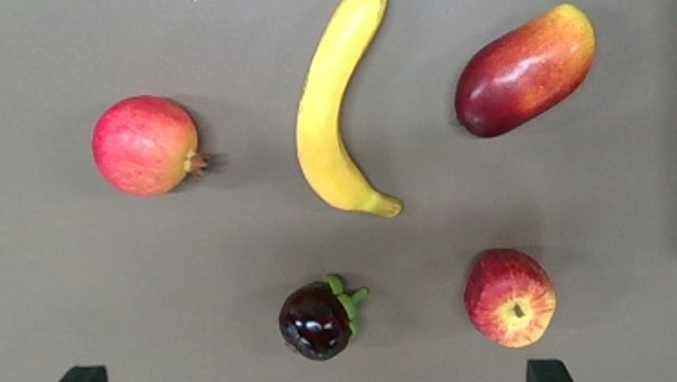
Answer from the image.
the red apple seen at (510,295) real width	7.0 centimeters
the banana seen at (331,169) → the red apple seen at (510,295) length	16.6 centimeters
